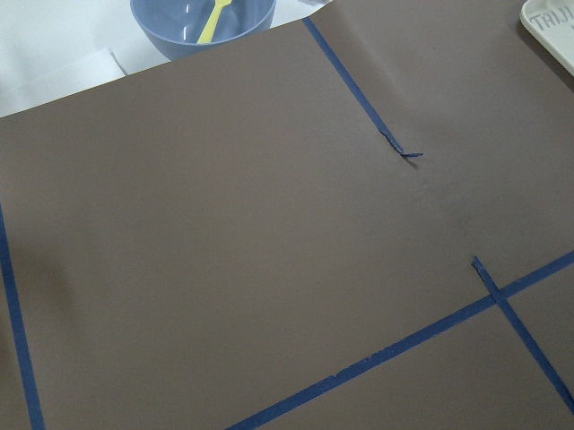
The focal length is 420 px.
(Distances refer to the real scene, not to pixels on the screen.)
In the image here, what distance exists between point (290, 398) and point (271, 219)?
16.3 centimetres

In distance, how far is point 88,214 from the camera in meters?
0.415

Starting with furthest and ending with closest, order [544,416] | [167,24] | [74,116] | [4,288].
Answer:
[167,24] > [74,116] > [4,288] > [544,416]

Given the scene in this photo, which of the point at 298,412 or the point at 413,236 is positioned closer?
the point at 298,412

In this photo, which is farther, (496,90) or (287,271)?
(496,90)

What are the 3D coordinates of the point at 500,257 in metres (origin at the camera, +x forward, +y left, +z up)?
(0.398, -0.203, -0.038)

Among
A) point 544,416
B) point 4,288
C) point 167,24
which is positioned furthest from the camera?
point 167,24

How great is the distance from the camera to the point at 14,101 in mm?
596

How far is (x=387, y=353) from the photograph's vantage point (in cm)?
36.1

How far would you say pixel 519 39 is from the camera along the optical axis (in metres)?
0.516

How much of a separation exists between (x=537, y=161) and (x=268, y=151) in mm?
287

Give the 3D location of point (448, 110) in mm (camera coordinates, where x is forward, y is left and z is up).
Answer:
(470, -182, 120)

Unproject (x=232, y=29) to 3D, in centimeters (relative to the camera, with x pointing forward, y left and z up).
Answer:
(60.8, 8.0, 27.5)

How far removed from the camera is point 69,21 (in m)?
0.663

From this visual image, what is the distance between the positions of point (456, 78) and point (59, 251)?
47.0 cm

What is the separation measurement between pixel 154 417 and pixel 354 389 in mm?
166

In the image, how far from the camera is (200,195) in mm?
425

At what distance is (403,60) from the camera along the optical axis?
50.0 centimetres

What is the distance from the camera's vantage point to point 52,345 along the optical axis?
1.191ft

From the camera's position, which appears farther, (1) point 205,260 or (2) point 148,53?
(2) point 148,53

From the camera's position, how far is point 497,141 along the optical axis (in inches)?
17.83

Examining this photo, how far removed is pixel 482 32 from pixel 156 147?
42.2 cm

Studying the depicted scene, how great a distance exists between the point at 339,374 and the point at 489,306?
0.150m
